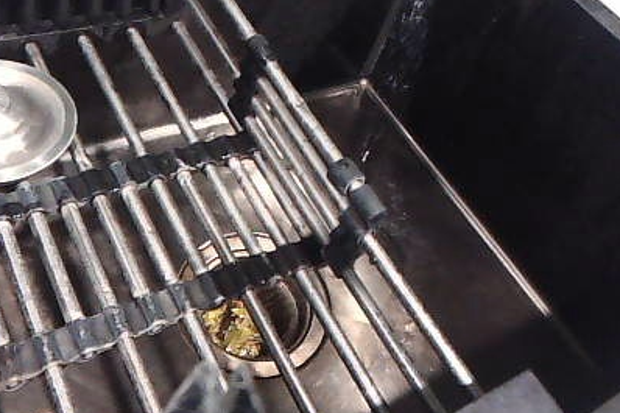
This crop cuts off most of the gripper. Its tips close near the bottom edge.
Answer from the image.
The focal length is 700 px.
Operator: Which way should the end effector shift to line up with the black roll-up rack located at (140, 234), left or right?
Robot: Relative to the gripper, the black roll-up rack located at (140, 234) is on the left.
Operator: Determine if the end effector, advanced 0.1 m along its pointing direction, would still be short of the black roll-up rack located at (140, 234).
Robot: Yep.
